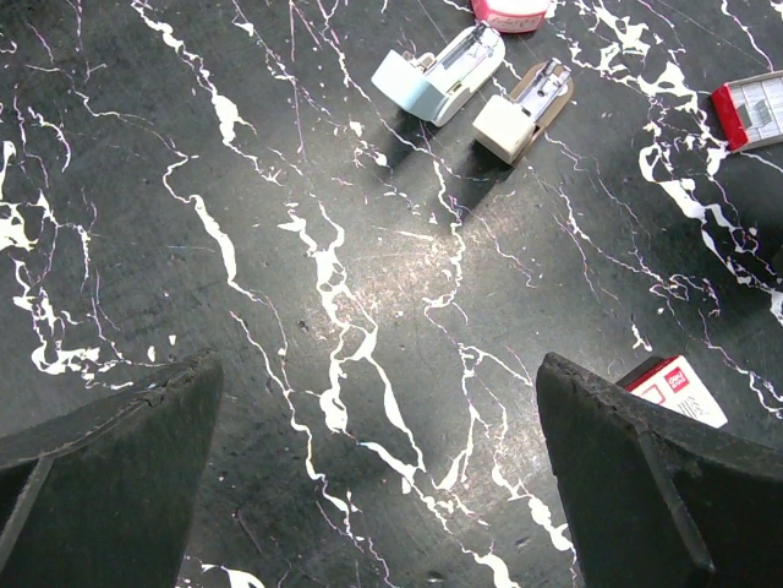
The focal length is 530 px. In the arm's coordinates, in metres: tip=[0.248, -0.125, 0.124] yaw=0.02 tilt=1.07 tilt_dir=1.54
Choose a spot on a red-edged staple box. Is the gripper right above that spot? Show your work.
Red-edged staple box: at (772, 107)
Spot straight below the gripper: (362, 377)
Gap right in the image ≈ 0.228 m
Gap up in the image ≈ 0.149 m
Image right, in the arm's axes = (cos(yaw), sin(yaw)) = (cos(0.02), sin(0.02)) = (1.000, 0.020)
Image up, in the arm's axes = (-sin(yaw), cos(yaw)) = (-0.020, 1.000)
Move = gap right × image right + gap up × image up = 0.228 × (1.000, 0.020) + 0.149 × (-0.020, 1.000) = (0.225, 0.154) m
New position = tip + move = (0.248, -0.125) + (0.225, 0.154) = (0.473, 0.029) m
Distance to move = √(0.225² + 0.154²) = 0.273 m
Lined up (within 0.02 m)? 0.273 ≥ 0.02, so no
